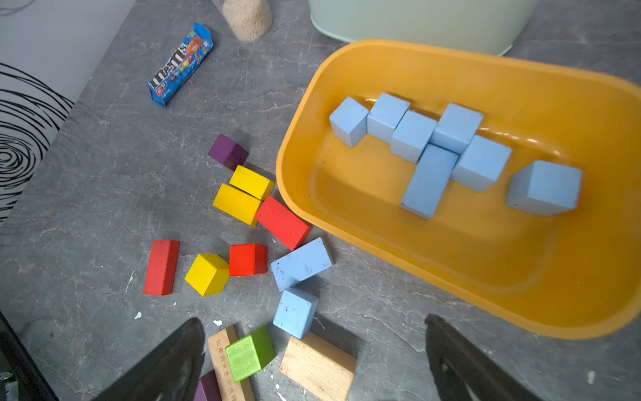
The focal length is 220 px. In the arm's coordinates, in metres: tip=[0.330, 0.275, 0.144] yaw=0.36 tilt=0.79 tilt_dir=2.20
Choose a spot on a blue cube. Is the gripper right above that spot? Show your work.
Blue cube: at (295, 312)
Spot straight below the gripper: (351, 295)
Offset right in the picture ≈ -0.047 m
Offset up in the picture ≈ -0.012 m
Picture right, in the arm's axes = (cos(yaw), sin(yaw)) = (cos(0.36), sin(0.36)) = (0.936, 0.352)
Picture up, in the arm's axes = (-sin(yaw), cos(yaw)) = (-0.352, 0.936)
Move = offset right · picture right + offset up · picture up = -0.047 · (0.936, 0.352) + (-0.012) · (-0.352, 0.936) = (-0.040, -0.028) m
Target = tip + move = (0.330, 0.275) + (-0.040, -0.028) = (0.290, 0.247) m
Distance to move = √((-0.040)² + (-0.028)²) = 0.049 m
Lined up (within 0.02 m)? 0.049 ≥ 0.02, so no
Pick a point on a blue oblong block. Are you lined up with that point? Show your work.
Blue oblong block: at (301, 264)
Spot straight below the gripper: (351, 295)
Offset right in the picture ≈ -0.046 m
Offset up in the picture ≈ 0.027 m
Picture right, in the arm's axes = (cos(yaw), sin(yaw)) = (cos(0.36), sin(0.36)) = (0.936, 0.352)
Picture up, in the arm's axes = (-sin(yaw), cos(yaw)) = (-0.352, 0.936)
Move = offset right · picture right + offset up · picture up = -0.046 · (0.936, 0.352) + 0.027 · (-0.352, 0.936) = (-0.053, 0.009) m
Target = tip + move = (0.330, 0.275) + (-0.053, 0.009) = (0.277, 0.284) m
Distance to move = √((-0.053)² + 0.009²) = 0.054 m
Lined up (within 0.02 m)? 0.054 ≥ 0.02, so no
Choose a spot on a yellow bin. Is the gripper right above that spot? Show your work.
Yellow bin: at (451, 55)
Spot straight below the gripper: (351, 295)
Offset right in the picture ≈ 0.095 m
Offset up in the picture ≈ 0.175 m
Picture right, in the arm's axes = (cos(yaw), sin(yaw)) = (cos(0.36), sin(0.36)) = (0.936, 0.352)
Picture up, in the arm's axes = (-sin(yaw), cos(yaw)) = (-0.352, 0.936)
Move = offset right · picture right + offset up · picture up = 0.095 · (0.936, 0.352) + 0.175 · (-0.352, 0.936) = (0.027, 0.197) m
Target = tip + move = (0.330, 0.275) + (0.027, 0.197) = (0.357, 0.472) m
Distance to move = √(0.027² + 0.197²) = 0.199 m
Lined up (within 0.02 m)? 0.199 ≥ 0.02, so no
